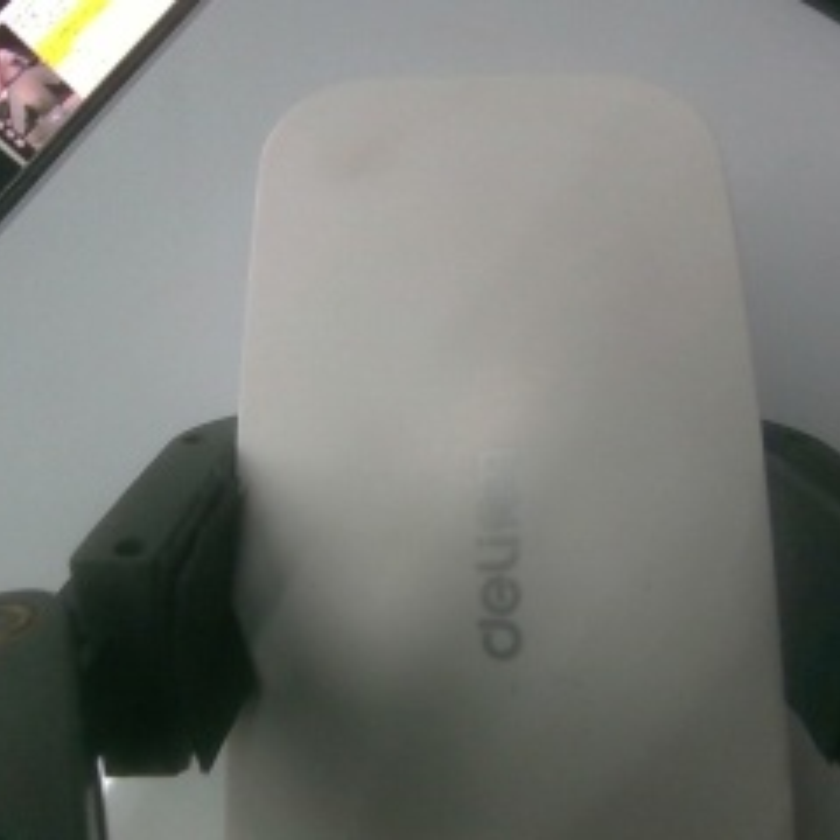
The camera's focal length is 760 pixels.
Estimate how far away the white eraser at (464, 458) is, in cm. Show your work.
True size ~ 6.0 cm
Edges: (239, 458), (761, 458)
Size in pixels = 761 - 239 = 522 px
Distance from the camera = focal length * true size / size in pixels = 760 * 6.0 / 522 = 8.7 cm
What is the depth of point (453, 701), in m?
0.083
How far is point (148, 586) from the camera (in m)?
0.069
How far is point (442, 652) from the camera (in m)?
0.083
